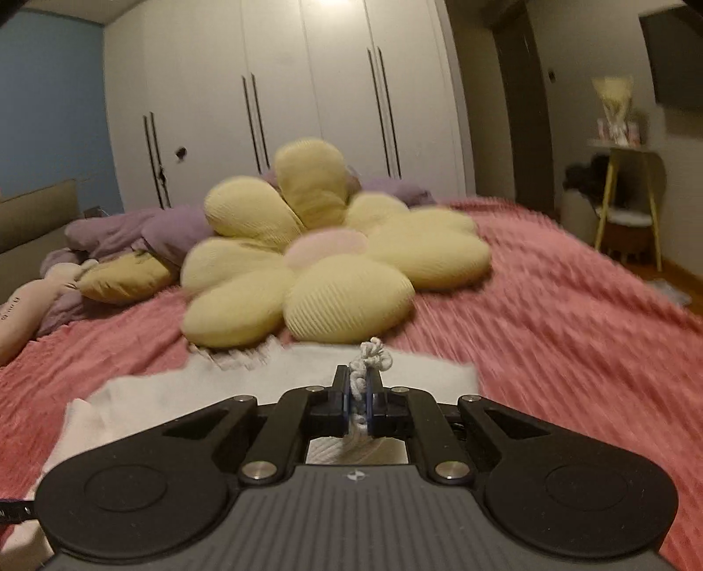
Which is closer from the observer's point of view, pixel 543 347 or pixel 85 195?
pixel 543 347

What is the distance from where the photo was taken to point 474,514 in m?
0.044

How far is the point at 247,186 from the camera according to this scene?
1.979ft

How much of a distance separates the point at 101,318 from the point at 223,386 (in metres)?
0.567

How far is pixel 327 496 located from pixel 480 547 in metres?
0.028

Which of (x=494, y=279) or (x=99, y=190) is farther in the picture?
(x=99, y=190)

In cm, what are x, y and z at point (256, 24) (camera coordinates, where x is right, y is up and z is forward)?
(-65.2, 178.8, 151.5)

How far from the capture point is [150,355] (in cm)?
41.1

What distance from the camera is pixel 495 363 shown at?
0.893 feet

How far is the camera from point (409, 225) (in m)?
0.541

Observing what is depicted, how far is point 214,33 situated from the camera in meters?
1.523

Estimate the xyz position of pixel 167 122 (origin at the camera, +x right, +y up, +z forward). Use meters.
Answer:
(-1.330, 1.235, 1.786)

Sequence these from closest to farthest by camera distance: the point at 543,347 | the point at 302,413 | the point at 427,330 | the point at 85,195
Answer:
the point at 302,413, the point at 543,347, the point at 427,330, the point at 85,195

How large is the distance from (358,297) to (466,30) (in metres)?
4.050

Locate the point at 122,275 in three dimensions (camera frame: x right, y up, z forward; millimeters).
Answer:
(-548, 52, 626)

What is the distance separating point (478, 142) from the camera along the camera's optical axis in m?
3.290

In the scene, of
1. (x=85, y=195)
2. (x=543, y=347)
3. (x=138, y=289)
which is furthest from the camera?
(x=85, y=195)

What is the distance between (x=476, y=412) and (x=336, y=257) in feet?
1.195

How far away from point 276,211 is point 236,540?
0.606 m

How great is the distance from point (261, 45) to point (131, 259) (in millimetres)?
1790

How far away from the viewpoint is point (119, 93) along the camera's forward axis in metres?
1.653

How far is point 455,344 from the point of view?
0.311 meters

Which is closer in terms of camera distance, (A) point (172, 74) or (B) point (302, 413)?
(B) point (302, 413)
